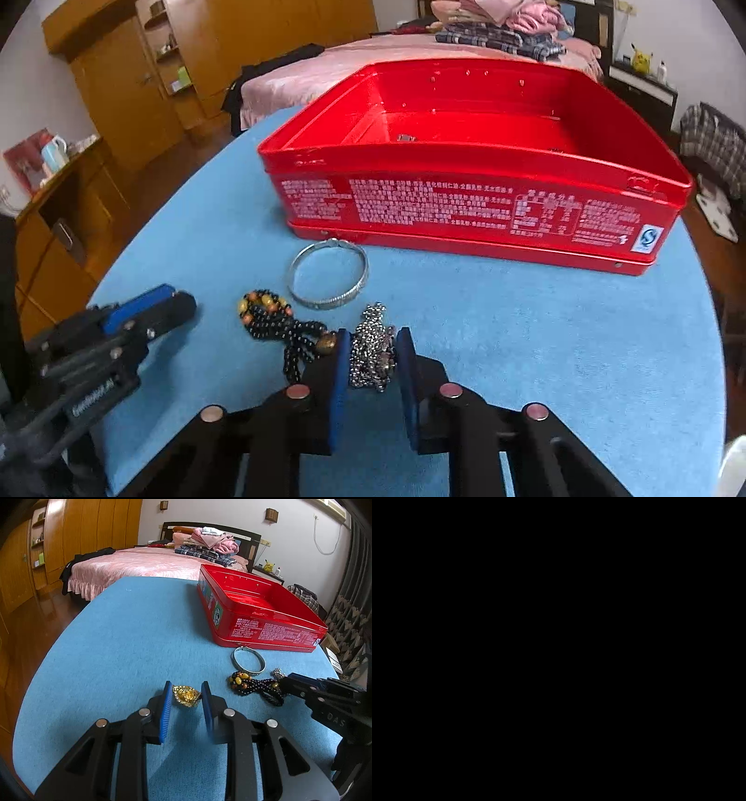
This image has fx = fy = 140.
(1) How much distance separates the camera from the gold ornament at 186,697 (inches)? Answer in JSON.
Solution: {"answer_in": 5}
(2) Give me the depth of the surface at 161,678. (in inches) Answer in JSON.
Solution: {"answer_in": 6}
(3) The surface at 93,666 closer than the surface at 97,694? Answer in JSON.
Solution: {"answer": false}
